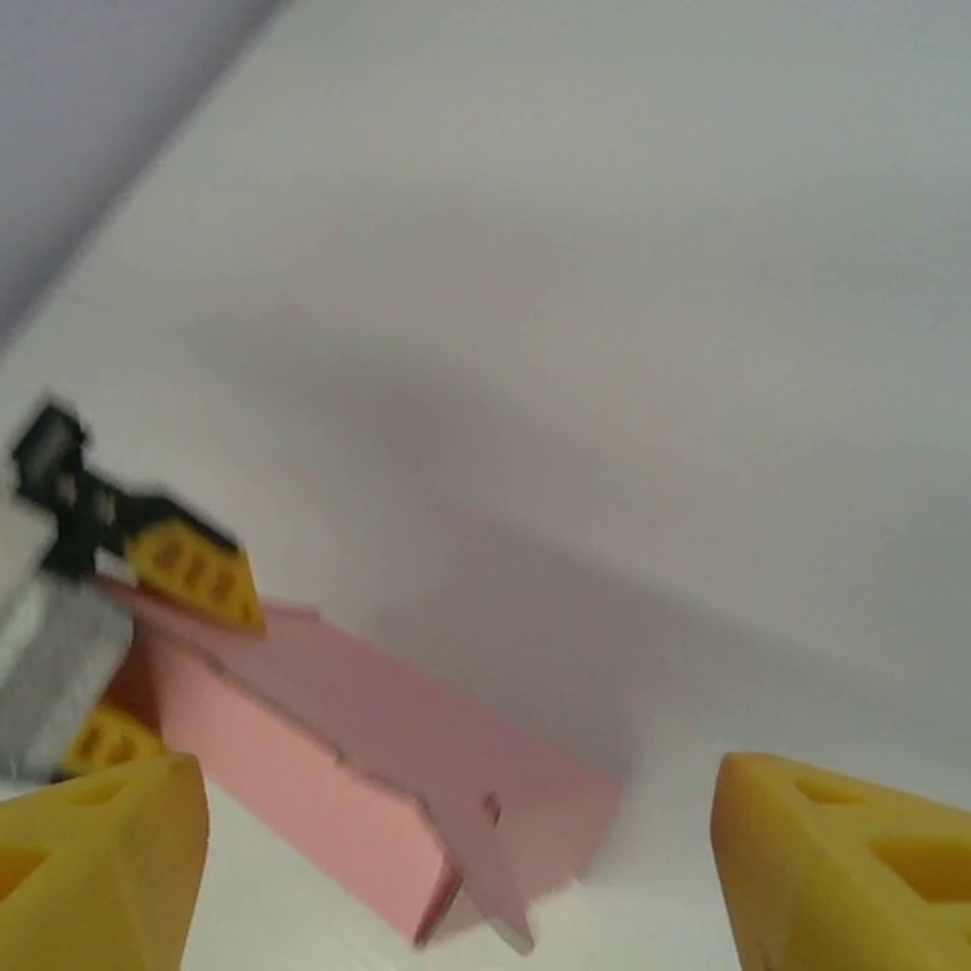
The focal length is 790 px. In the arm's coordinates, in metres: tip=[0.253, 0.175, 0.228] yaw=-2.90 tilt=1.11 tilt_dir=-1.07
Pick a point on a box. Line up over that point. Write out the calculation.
Box: pixel (357, 739)
Where the gripper would land: (776, 924)
Error right in the image ≈ -0.085 m
Error up in the image ≈ 0.040 m
Image right, in the arm's axes = (cos(yaw), sin(yaw)) = (cos(-2.90), sin(-2.90)) = (-0.971, -0.239)
Image up, in the arm's axes = (-sin(yaw), cos(yaw)) = (0.239, -0.971)
Move = error right × image right + error up × image up = -0.085 × (-0.971, -0.239) + 0.040 × (0.239, -0.971) = (0.092, -0.019) m
Goal = tip + move = (0.253, 0.175) + (0.092, -0.019) = (0.345, 0.156) m
Distance to move = √(0.092² + (-0.019)²) = 0.094 m
Lined up already (within 0.02 m)? 0.094 ≥ 0.02, so no
